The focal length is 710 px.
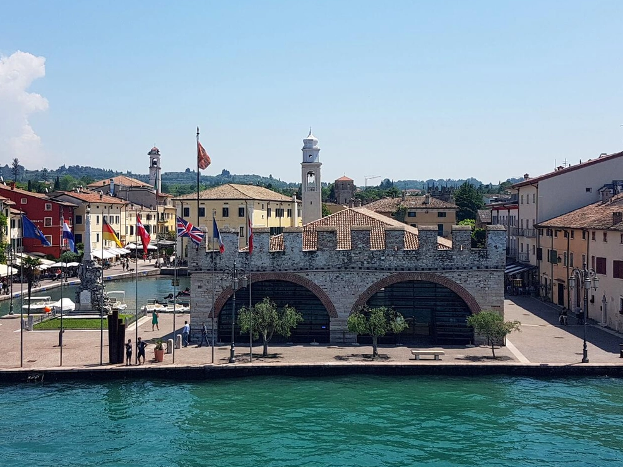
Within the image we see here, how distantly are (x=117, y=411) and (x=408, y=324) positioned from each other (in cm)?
1589

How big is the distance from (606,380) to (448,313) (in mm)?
8465

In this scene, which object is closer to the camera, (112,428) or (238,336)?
(112,428)

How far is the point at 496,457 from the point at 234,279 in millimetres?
16306

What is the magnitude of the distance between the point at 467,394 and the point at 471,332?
7893 millimetres

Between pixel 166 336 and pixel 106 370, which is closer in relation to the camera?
pixel 106 370

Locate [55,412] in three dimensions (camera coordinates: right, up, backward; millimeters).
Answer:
(-9781, -6834, -26876)

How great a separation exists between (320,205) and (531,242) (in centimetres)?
2269

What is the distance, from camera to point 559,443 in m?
23.4

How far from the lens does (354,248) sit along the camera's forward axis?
120 feet

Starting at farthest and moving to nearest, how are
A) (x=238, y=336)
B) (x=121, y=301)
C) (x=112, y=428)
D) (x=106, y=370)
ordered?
(x=121, y=301), (x=238, y=336), (x=106, y=370), (x=112, y=428)

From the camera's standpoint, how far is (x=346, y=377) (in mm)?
31235

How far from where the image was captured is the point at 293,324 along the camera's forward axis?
34432 mm

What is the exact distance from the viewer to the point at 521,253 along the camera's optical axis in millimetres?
66389

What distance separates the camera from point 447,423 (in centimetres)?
2550

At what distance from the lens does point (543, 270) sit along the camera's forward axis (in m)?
58.4

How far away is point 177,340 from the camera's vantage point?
121 ft

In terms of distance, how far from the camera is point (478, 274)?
35.9 metres

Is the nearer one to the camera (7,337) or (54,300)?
(7,337)

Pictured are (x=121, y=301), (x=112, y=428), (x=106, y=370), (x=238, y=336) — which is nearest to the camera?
(x=112, y=428)

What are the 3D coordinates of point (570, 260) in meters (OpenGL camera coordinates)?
(18.64, -1.94, -50.61)

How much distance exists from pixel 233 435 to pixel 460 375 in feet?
39.1

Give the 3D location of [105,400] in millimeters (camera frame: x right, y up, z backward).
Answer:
(-8314, -6750, -28445)
